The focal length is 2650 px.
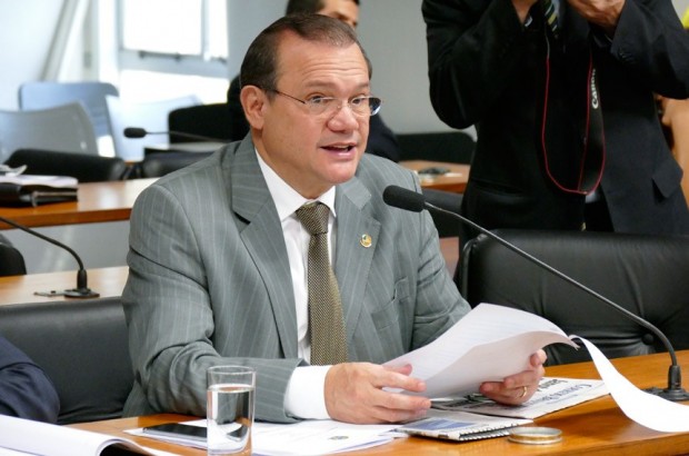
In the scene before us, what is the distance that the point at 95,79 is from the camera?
23547 millimetres

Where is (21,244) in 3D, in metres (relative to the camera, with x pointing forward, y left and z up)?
(9.87, 1.20, -0.06)

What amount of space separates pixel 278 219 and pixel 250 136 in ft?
1.00

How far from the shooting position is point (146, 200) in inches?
184

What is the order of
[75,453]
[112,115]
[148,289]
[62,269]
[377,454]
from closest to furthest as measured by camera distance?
[75,453] → [377,454] → [148,289] → [62,269] → [112,115]

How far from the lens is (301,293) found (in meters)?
4.81

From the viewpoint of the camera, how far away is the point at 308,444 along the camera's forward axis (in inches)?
144

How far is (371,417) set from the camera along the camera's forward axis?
3930 mm

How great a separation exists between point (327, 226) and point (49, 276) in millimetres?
2300

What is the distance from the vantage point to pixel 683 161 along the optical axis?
7941 millimetres

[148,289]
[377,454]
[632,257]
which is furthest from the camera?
[632,257]

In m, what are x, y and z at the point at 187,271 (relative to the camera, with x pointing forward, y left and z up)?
(4.53, 0.27, -0.08)

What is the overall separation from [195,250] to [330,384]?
0.63 meters

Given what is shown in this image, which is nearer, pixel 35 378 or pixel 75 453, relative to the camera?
pixel 75 453

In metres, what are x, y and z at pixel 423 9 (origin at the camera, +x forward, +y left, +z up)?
(6.33, -0.19, 0.52)

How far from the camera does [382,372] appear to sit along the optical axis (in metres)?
3.95

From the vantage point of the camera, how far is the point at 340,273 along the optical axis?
4848 mm

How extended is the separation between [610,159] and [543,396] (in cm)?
197

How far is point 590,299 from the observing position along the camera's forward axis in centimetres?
552

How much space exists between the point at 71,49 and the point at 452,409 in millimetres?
19661

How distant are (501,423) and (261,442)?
1.31ft

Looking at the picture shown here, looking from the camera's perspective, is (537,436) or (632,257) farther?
(632,257)

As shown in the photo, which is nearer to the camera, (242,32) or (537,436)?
(537,436)
